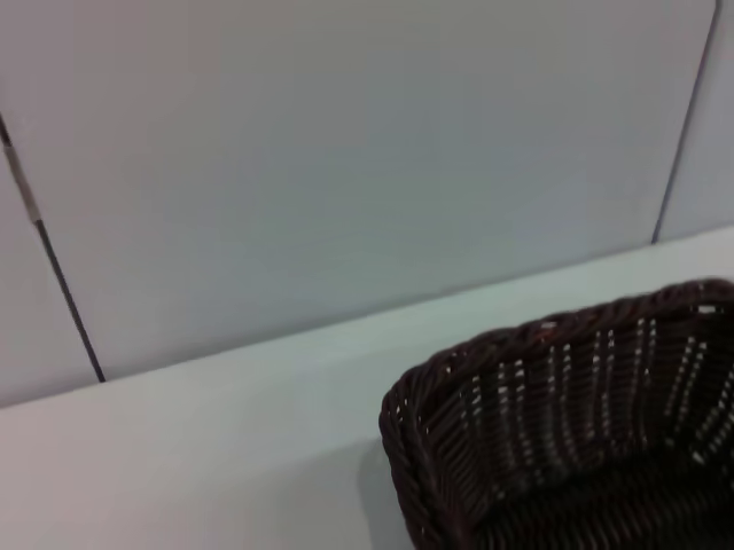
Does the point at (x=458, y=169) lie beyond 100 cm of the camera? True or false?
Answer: false
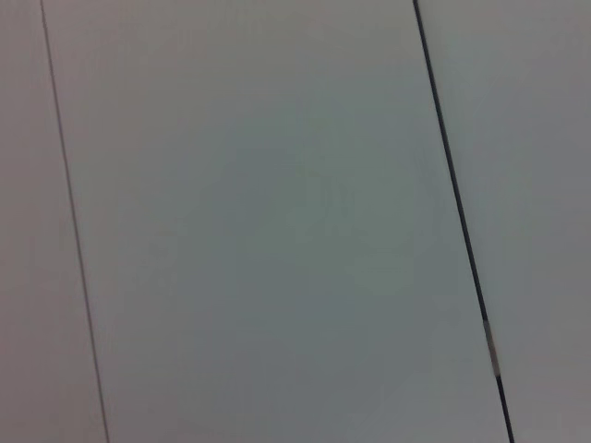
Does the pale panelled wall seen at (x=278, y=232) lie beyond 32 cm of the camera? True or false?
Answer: true
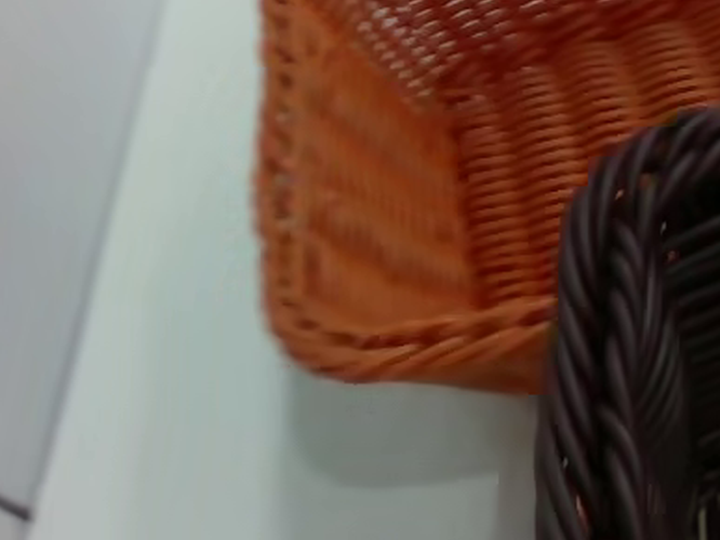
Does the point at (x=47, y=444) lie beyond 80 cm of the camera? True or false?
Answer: false
